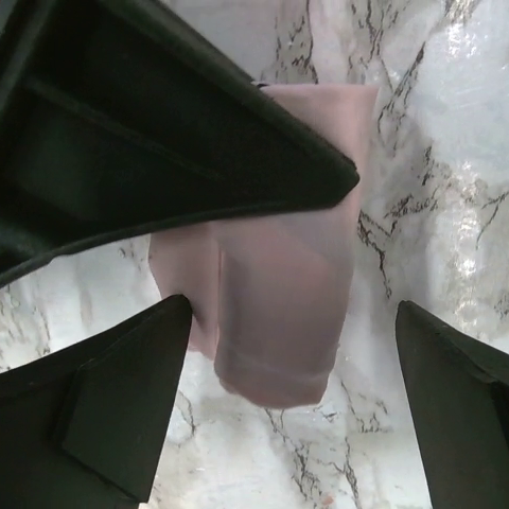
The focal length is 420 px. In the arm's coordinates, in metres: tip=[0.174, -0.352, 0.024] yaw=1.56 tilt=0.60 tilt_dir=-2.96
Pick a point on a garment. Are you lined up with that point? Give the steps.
Garment: at (265, 281)
Going straight down, the gripper lands at: (287, 311)
Gap right in the image: about -0.003 m
Gap up in the image: about 0.017 m
Image right, in the arm's axes = (cos(yaw), sin(yaw)) = (cos(1.56), sin(1.56)) = (0.011, 1.000)
Image up, in the arm's axes = (-sin(yaw), cos(yaw)) = (-1.000, 0.011)
Move = gap right * image right + gap up * image up = -0.003 * (0.011, 1.000) + 0.017 * (-1.000, 0.011) = (-0.017, -0.003) m
Goal = tip + move = (0.174, -0.352) + (-0.017, -0.003) = (0.157, -0.355) m
Distance to move = sqrt((-0.017)^2 + (-0.003)^2) = 0.017 m
Lined up (within 0.02 m)? 0.017 < 0.02, so yes
